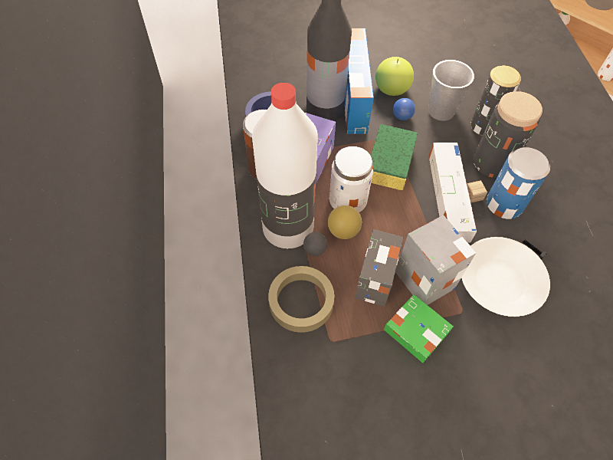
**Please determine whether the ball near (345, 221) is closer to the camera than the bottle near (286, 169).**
no

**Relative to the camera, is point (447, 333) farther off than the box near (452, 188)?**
no

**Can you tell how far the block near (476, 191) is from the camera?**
35.9 inches

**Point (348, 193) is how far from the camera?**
33.6 inches

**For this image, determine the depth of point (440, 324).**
30.7 inches

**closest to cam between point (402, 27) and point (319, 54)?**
point (319, 54)

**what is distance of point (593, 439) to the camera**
28.6 inches

